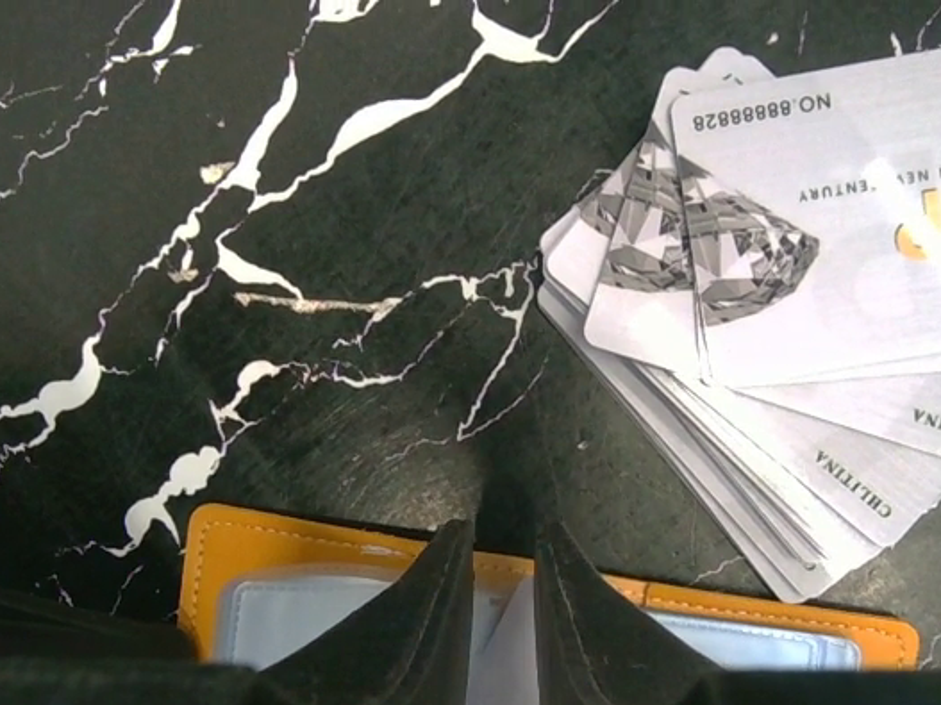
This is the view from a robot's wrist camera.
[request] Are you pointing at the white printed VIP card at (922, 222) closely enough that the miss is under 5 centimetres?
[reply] no
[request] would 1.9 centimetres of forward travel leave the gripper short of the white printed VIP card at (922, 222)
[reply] yes
